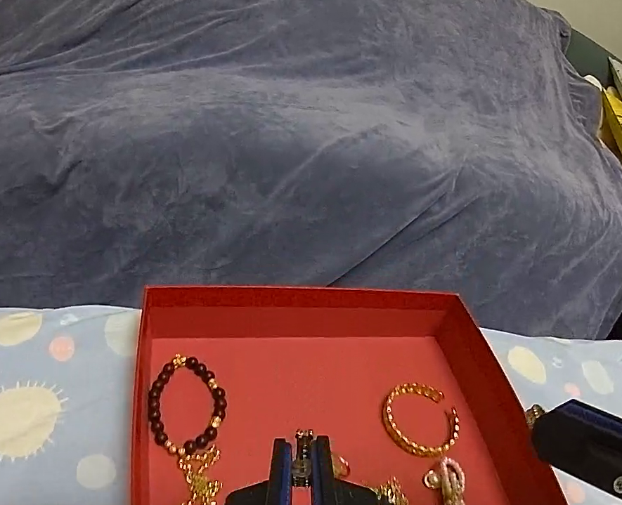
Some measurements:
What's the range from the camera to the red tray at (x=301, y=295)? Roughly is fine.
About 30cm.
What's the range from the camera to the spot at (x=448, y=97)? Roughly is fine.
About 105cm.
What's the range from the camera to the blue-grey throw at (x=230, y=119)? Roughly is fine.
About 70cm.
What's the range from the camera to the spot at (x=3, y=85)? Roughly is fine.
About 70cm.
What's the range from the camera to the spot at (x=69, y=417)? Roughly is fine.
About 23cm.
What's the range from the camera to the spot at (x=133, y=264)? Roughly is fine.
About 71cm.
